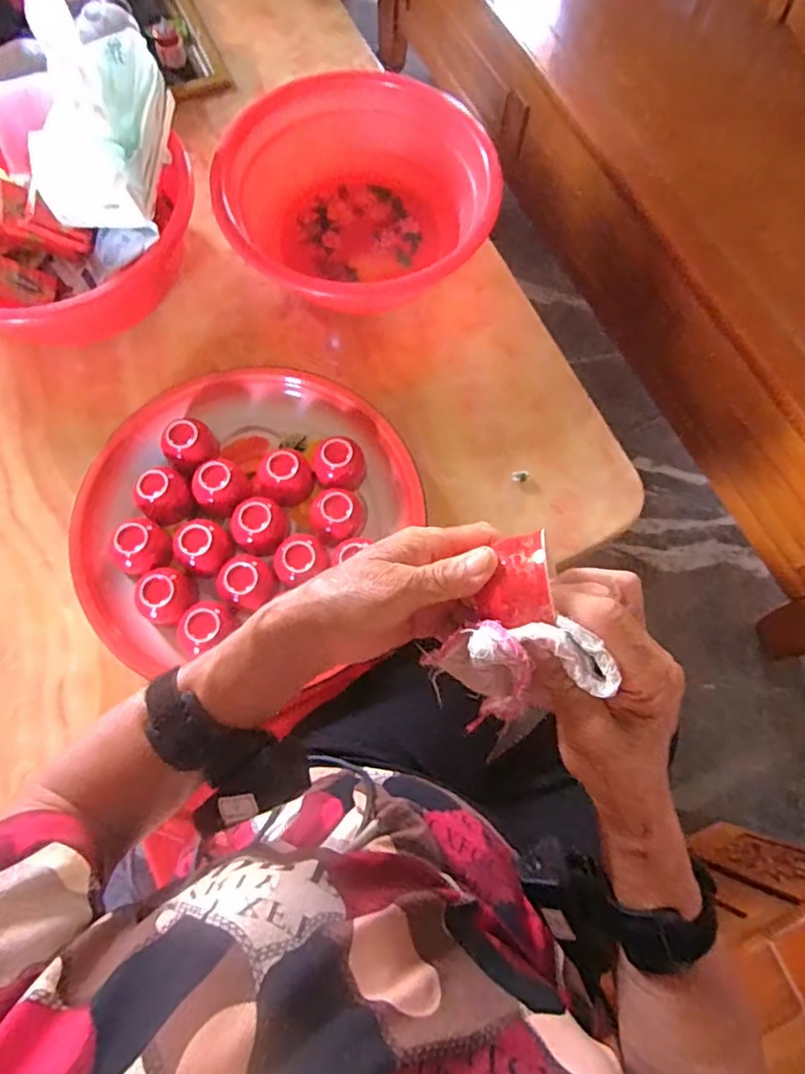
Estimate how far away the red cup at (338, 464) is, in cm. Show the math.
Opposite edges: (311, 464), (366, 464)
True size ≈ 5.6 cm
Size in pixels = 366 - 311 = 55 px
Focal length ≈ 590 px
Distance = focal length · true size / size in pixels = 590 · 5.6 / 55 = 60.1 cm
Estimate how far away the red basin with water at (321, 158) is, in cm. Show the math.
Opposite edges: (210, 187), (504, 187)
True size ≈ 33.3 cm
Size in pixels = 504 - 210 = 294 px
Distance = focal length · true size / size in pixels = 590 · 33.3 / 294 = 66.8 cm
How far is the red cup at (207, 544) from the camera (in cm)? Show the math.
Opposite edges: (177, 529), (222, 566)
True size ≈ 5.6 cm
Size in pixels = √((222 - 177)² + (566 - 529)²) = 58 px
Distance = focal length · true size / size in pixels = 590 · 5.6 / 58 = 57.0 cm
